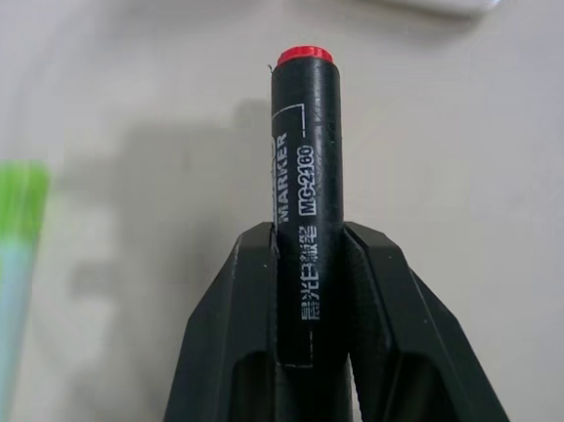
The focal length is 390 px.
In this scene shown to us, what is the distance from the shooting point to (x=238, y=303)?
0.214 ft

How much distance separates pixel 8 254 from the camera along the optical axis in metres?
0.154

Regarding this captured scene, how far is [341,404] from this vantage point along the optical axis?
82 millimetres

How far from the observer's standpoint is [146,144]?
16.1cm

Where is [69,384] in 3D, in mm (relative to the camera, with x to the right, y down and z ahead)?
(-76, 62, 137)

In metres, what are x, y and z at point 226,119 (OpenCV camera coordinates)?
(-0.023, -0.037, 0.158)

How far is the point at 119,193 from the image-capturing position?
0.156 meters

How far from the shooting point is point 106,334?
14.0 cm

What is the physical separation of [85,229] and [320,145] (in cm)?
11.0

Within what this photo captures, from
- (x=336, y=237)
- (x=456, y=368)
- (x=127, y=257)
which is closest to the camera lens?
(x=456, y=368)

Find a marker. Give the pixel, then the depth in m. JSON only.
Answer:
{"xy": [307, 167], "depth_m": 0.091}

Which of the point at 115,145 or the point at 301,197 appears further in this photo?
the point at 115,145

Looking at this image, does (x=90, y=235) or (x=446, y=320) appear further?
(x=90, y=235)

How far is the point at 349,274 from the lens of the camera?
0.084 m

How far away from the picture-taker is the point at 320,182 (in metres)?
0.091

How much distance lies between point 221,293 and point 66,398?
107 millimetres

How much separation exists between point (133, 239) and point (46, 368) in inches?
2.18

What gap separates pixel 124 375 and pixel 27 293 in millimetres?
53
